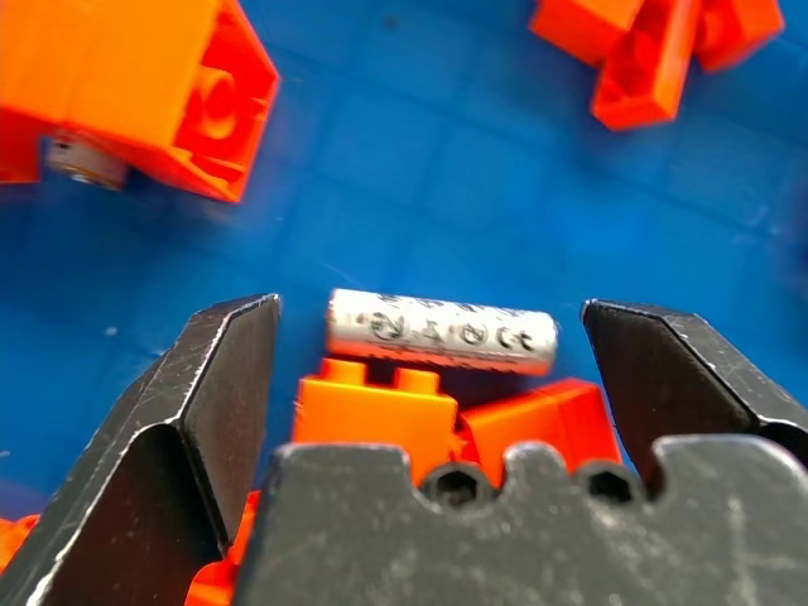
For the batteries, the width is 0.014 metres.
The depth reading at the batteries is 0.106 metres.
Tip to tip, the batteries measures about 0.049 metres.
